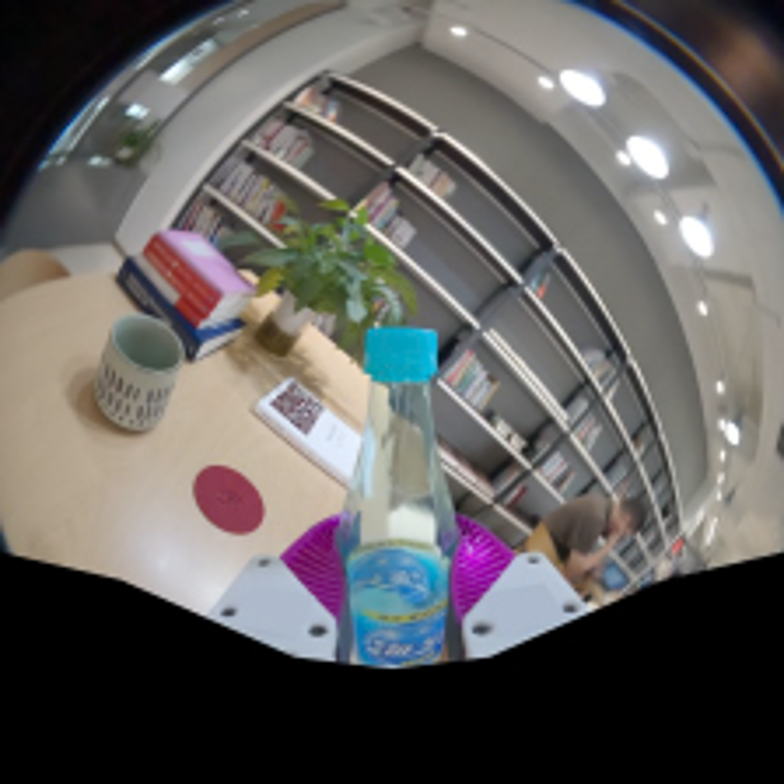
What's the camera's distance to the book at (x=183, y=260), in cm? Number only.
35.9

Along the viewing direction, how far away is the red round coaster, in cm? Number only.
28.3

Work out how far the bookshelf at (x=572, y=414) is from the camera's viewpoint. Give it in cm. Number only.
216.9

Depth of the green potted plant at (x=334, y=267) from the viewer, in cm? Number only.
51.7

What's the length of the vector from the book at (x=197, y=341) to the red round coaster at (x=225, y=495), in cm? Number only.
23.5

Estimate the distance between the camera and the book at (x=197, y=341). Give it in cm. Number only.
37.9

